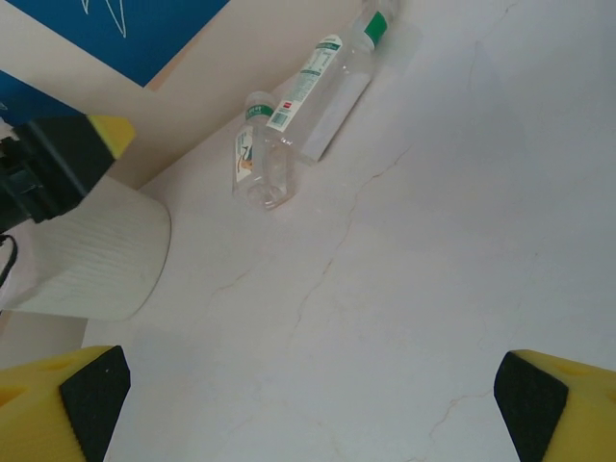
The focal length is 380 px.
[request] Looking at this photo, what's the depth of point 87,398?
(A) 286 mm
(B) 42 mm
(C) 151 mm
(D) 80 mm
[reply] D
[request] In this image, is point 59,283 over 1100 mm away from the camera?
(A) No
(B) Yes
[reply] A
[request] Which is nearer in depth, point 399,165 or point 85,254?
(A) point 399,165
(B) point 85,254
[reply] A
